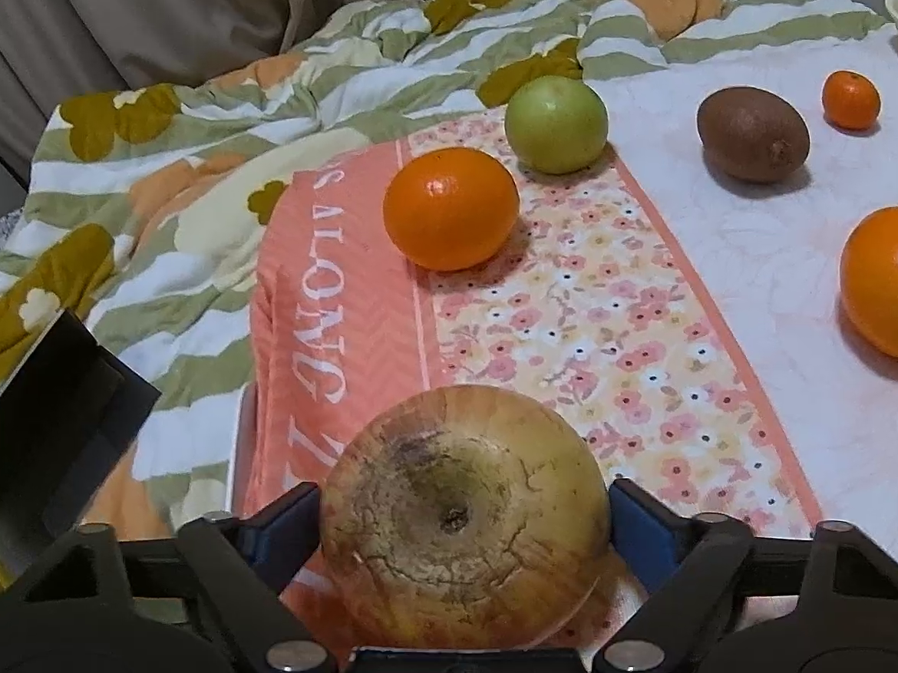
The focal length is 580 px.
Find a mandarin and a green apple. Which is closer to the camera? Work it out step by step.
Mandarin: at (450, 206), depth ≈ 22.8 cm
Green apple: at (552, 119), depth ≈ 25.7 cm
Depths: 22.8 < 25.7
Closer to the camera: mandarin
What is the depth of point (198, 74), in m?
1.141
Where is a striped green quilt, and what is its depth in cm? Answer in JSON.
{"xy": [156, 188], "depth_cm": 76.5}
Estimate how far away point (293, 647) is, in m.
0.063
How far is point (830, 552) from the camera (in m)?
0.080
